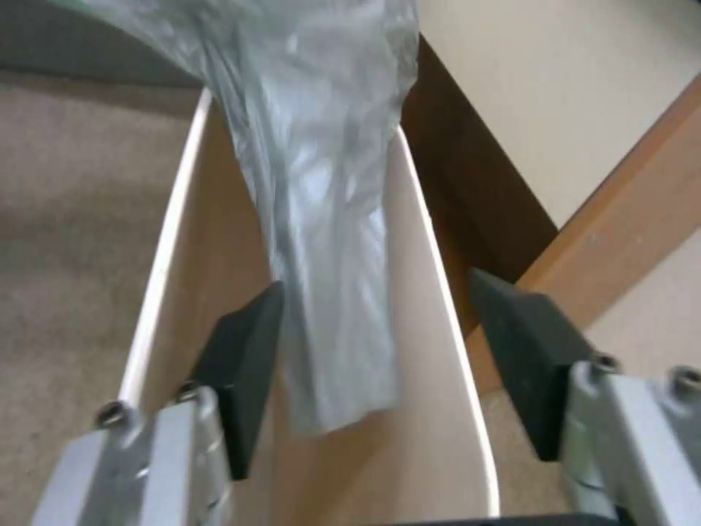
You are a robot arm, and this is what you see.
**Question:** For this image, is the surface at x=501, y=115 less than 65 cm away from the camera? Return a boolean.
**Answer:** true

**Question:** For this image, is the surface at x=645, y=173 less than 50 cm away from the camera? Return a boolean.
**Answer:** true

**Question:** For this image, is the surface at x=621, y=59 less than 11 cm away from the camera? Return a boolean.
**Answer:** false

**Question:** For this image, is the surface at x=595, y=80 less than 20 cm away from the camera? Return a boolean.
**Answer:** false

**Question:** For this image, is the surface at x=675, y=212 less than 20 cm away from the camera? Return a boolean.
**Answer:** false

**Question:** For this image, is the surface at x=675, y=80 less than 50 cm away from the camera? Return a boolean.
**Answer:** true

